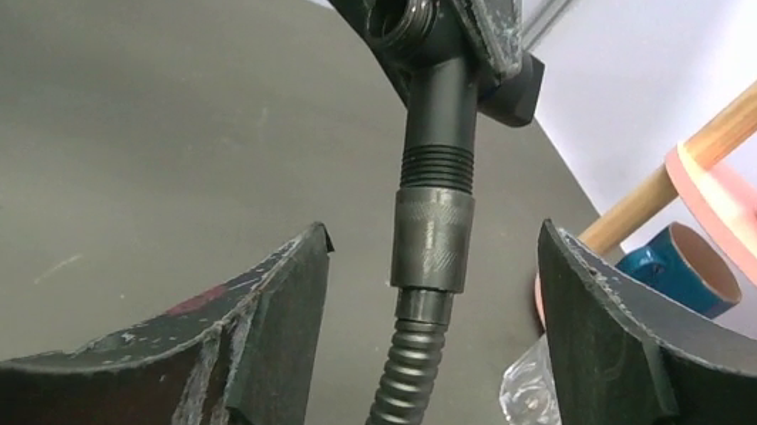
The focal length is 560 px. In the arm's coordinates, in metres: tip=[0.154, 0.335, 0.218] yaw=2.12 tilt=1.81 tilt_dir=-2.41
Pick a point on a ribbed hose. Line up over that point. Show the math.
Ribbed hose: at (416, 351)
Going straight down, the gripper lands at: (435, 239)
Error right in the picture ≈ 0.005 m (as if seen from straight overhead; perspective puts the point's pixel left of the landing spot)
Error up in the picture ≈ -0.026 m
Picture right, in the arm's axes = (cos(yaw), sin(yaw)) = (cos(2.12), sin(2.12)) = (-0.522, 0.853)
Picture up, in the arm's axes = (-sin(yaw), cos(yaw)) = (-0.853, -0.522)
Move = error right * picture right + error up * picture up = 0.005 * (-0.522, 0.853) + (-0.026) * (-0.853, -0.522) = (0.020, 0.018) m
Target = tip + move = (0.154, 0.335) + (0.020, 0.018) = (0.174, 0.353) m
Length of the move = sqrt(0.020^2 + 0.018^2) = 0.027 m
Lined up before the move (within 0.02 m)? 0.027 >= 0.02, so no
